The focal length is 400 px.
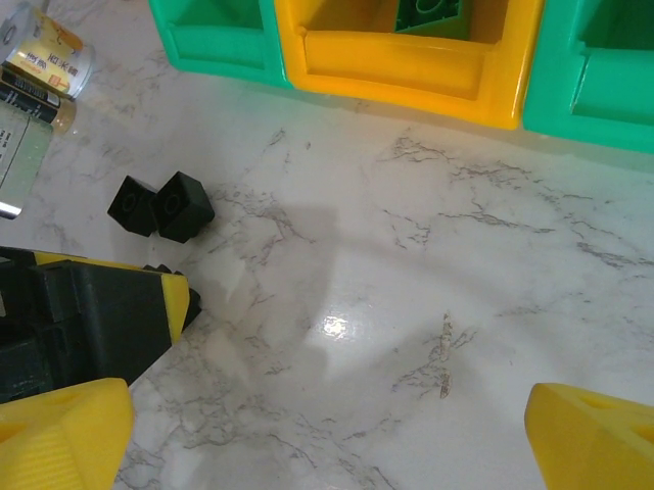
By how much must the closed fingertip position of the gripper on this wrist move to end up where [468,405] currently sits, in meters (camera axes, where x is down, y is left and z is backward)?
(0.027, -0.056, -0.066)

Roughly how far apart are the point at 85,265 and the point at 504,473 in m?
0.18

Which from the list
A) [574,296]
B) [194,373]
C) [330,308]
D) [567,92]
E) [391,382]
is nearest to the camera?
[567,92]

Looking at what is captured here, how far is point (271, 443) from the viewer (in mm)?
200

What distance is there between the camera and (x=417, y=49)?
0.516ft

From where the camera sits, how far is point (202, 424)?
22.4 centimetres

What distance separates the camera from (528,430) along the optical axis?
0.305ft

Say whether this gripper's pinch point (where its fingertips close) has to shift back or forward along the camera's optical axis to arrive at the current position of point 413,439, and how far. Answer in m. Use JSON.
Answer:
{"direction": "forward", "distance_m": 0.073}

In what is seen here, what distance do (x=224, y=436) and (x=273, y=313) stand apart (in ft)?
0.23

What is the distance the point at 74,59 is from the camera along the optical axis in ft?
1.32

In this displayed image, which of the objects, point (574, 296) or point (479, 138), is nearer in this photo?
point (574, 296)

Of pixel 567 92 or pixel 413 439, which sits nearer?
pixel 567 92

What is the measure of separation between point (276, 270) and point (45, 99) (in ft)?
1.09

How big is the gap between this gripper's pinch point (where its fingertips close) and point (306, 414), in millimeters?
111

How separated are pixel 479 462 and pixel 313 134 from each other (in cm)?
18.4

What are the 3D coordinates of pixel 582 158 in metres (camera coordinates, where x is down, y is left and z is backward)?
(-0.036, -0.103, -0.160)

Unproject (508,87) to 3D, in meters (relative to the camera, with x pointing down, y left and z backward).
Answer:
(-0.056, -0.063, -0.139)

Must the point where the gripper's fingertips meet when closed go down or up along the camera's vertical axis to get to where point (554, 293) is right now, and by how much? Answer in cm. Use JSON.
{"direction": "up", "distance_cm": 1.9}

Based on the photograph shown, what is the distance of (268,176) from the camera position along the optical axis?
0.25 m

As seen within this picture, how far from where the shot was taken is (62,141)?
1.350ft

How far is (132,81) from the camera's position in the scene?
36.8 centimetres

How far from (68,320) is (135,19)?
0.36 meters

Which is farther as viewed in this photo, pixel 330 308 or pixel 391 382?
pixel 330 308

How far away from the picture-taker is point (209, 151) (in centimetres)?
28.3

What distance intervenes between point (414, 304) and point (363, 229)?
0.05m

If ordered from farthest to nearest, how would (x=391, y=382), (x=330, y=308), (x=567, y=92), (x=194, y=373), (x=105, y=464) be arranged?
(x=194, y=373)
(x=330, y=308)
(x=391, y=382)
(x=567, y=92)
(x=105, y=464)

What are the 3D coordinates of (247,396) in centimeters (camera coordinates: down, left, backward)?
(7.9, 4.2, -21.4)
